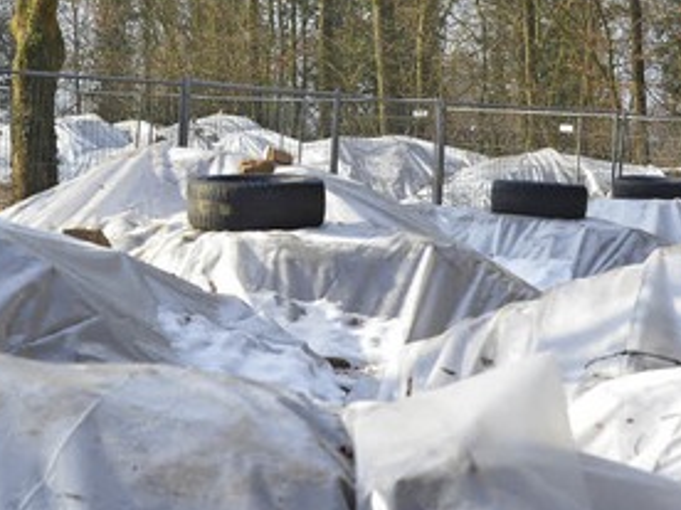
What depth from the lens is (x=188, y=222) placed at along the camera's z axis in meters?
9.70

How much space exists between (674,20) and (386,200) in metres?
15.3

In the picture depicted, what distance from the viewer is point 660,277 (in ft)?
17.7

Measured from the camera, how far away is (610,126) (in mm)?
18391

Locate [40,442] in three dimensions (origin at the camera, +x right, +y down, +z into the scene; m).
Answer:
(-0.47, 0.29, 2.18)

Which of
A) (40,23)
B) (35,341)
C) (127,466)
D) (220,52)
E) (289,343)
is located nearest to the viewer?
(127,466)

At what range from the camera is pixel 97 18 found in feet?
107

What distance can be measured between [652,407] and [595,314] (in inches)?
70.7

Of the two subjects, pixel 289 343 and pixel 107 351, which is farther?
pixel 289 343

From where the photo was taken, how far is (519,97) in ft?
88.4

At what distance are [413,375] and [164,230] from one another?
4.12 metres

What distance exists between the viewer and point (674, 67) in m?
25.4

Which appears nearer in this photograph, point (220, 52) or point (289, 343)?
point (289, 343)

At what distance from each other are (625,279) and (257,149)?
37.7 feet

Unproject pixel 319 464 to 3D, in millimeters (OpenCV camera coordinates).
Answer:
(-33, 329, 2202)

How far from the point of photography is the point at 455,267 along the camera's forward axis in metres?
8.62

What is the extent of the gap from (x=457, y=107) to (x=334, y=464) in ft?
47.2

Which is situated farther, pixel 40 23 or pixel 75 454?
pixel 40 23

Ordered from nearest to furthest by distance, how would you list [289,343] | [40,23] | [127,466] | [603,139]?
[127,466] → [289,343] → [40,23] → [603,139]

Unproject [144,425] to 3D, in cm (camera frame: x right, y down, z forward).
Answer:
(-32, 28, 227)

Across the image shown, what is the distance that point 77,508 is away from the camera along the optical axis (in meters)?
2.05

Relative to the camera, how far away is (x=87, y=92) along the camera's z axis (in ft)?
51.0

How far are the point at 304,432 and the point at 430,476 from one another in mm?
311
